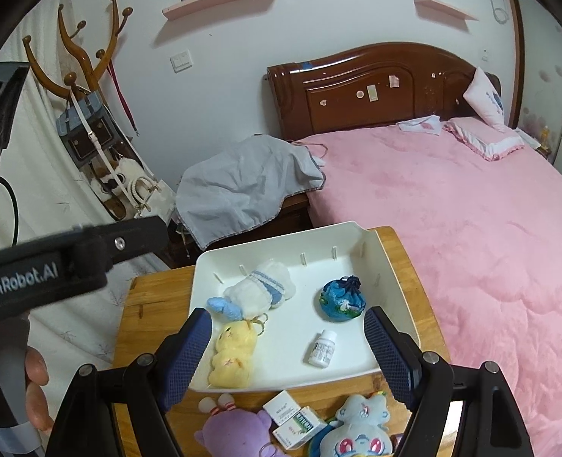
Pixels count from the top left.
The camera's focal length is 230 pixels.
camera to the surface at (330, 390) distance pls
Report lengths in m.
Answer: The scene depth at the surface at (330, 390) is 0.273 m.
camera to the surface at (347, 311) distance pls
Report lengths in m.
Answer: The scene depth at the surface at (347, 311) is 0.319 m.
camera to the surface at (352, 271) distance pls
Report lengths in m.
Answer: The scene depth at the surface at (352, 271) is 0.383 m.
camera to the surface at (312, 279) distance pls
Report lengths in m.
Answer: The scene depth at the surface at (312, 279) is 0.392 m.
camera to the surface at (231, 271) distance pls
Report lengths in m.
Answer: The scene depth at the surface at (231, 271) is 0.407 m.
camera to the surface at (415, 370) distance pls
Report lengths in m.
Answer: The scene depth at the surface at (415, 370) is 0.058 m.
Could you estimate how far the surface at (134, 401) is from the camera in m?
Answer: In this image, the depth of the surface at (134, 401) is roughly 0.045 m.
